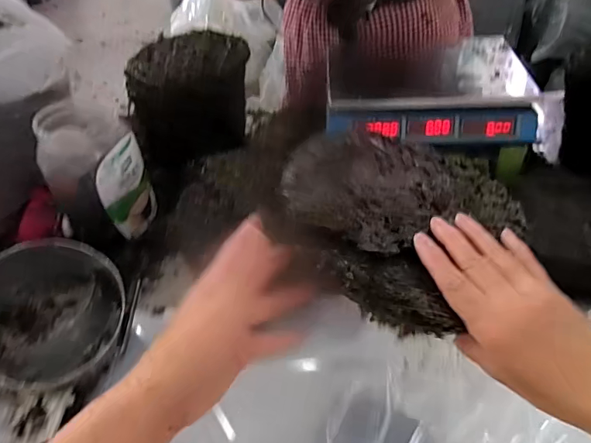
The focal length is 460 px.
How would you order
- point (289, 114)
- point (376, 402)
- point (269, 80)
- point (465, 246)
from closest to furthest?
point (465, 246) → point (376, 402) → point (289, 114) → point (269, 80)

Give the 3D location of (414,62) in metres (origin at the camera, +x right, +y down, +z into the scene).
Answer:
(0.254, -0.340, 0.968)

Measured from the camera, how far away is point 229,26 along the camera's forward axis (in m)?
2.167

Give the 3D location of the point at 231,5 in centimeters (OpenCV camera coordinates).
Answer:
(-28.6, -98.6, 211.3)

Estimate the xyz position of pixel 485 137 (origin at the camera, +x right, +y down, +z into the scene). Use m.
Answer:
(0.312, -0.138, 0.736)

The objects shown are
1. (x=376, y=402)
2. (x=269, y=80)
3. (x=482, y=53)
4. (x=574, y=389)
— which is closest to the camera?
(x=574, y=389)

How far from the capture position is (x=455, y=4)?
37.90 inches

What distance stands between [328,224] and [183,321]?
0.110 meters

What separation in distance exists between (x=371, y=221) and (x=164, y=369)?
16.4 cm

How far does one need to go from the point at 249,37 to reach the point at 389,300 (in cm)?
206.3

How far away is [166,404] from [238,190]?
41.7 cm

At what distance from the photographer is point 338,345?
61.2cm

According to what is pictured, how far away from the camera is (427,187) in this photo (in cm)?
38.2

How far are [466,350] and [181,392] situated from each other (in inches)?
7.28

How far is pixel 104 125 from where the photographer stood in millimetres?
702

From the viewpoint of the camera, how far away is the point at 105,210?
720mm

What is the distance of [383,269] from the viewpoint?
305 millimetres

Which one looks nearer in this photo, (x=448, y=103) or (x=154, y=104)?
(x=448, y=103)

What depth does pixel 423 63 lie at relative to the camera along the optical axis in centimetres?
97.5

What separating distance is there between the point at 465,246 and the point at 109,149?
0.576 meters

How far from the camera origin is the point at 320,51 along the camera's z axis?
978mm

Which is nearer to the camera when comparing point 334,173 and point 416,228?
point 416,228

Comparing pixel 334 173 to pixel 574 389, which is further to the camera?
pixel 334 173
